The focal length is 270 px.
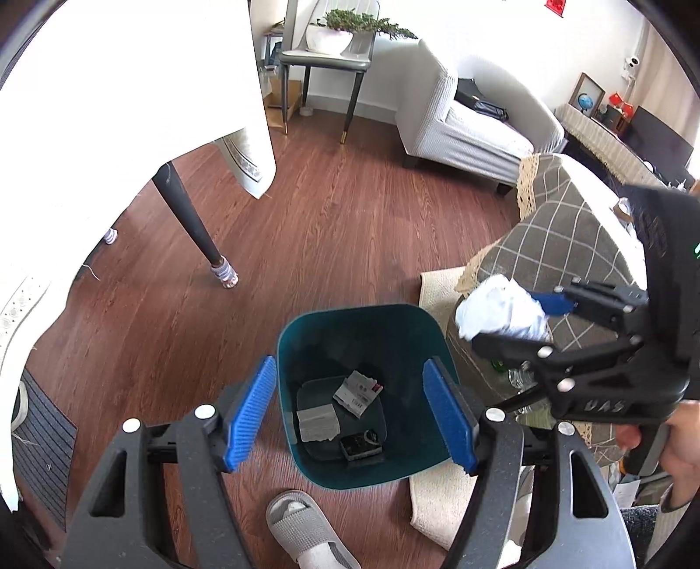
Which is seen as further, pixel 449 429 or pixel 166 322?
pixel 166 322

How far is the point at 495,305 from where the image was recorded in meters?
0.150

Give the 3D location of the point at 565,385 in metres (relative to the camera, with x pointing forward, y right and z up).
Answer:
(0.083, 0.095, -0.042)

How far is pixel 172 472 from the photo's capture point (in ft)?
1.262

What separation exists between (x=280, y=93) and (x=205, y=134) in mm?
1442

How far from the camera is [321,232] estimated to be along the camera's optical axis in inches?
32.20

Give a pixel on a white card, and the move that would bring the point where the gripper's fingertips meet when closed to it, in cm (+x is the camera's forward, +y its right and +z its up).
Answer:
(357, 392), offset (40.0, 2.0, -17.8)

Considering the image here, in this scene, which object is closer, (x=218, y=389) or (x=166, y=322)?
(x=218, y=389)

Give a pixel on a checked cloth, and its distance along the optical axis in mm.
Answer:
(565, 245), 229 mm

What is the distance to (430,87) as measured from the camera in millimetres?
763

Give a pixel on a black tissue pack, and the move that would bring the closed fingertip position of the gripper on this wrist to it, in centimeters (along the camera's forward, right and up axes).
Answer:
(361, 444), offset (35.0, 2.8, -27.8)

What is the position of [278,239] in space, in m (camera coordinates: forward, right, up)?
(0.772, -0.205, 0.149)

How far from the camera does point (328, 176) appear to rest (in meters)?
0.993

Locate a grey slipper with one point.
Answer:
(306, 530)

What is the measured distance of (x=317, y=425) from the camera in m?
0.468

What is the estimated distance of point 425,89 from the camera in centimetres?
80.1

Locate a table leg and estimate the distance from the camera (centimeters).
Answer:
(193, 228), 44.9 centimeters

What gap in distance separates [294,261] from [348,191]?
39.3 centimetres

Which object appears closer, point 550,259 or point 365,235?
point 550,259

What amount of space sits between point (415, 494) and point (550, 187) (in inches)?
23.80

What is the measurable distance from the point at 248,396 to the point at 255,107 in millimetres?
385

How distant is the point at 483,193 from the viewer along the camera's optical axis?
115.9 cm

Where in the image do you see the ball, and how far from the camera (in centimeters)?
(503, 313), 14.4 centimeters
